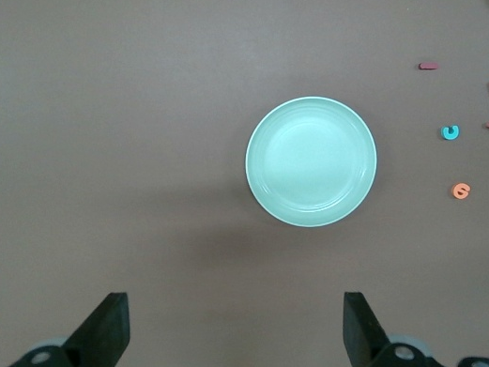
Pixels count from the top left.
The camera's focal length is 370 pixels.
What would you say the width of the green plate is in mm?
195 millimeters
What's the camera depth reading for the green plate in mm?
566 millimeters
